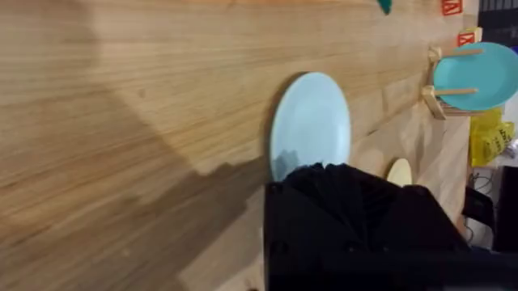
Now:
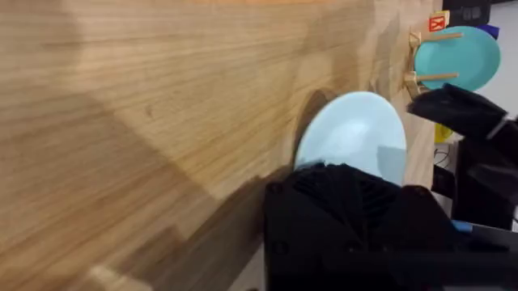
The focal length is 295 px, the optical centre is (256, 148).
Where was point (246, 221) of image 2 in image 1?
[227, 198]
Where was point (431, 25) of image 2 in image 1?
[460, 41]
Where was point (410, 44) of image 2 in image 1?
[430, 58]
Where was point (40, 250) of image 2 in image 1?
[51, 182]
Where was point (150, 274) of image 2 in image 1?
[134, 222]
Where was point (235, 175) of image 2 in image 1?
[218, 156]
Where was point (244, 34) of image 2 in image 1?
[231, 40]
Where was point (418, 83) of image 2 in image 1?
[437, 98]
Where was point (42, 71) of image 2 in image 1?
[63, 57]
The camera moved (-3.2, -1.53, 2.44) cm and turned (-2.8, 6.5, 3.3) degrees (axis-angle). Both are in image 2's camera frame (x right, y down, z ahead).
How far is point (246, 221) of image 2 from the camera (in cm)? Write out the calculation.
In image 1: (227, 198)
Lens distortion: small
Corrected for the turn = (227, 198) rotated by (2.8, -6.5, -3.3) degrees = (196, 187)
Disparity in x = 196 − 246 = -50 px
Pixels from centre = 196 − 256 = -60 px
Depth = (focal length × move right − pixels from centre × move ahead) ÷ disparity = (295 × (-3.2) − (-60) × 2.44) ÷ (-50) = (-944 − (-146.4)) ÷ (-50) = -797.6 ÷ (-50) = 16.0 cm
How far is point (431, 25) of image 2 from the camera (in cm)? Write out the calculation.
In image 1: (460, 41)
Lens distortion: small
Corrected for the turn = (460, 41) rotated by (2.8, -6.5, -3.3) degrees = (411, 22)
Disparity in x = 411 − 431 = -20 px
Pixels from centre = 411 − 256 = 155 px
Depth = (focal length × move right − pixels from centre × move ahead) ÷ disparity = (295 × (-3.2) − 155 × 2.44) ÷ (-20) = (-944 − 378.2) ÷ (-20) = -1322.2 ÷ (-20) = 66.1 cm
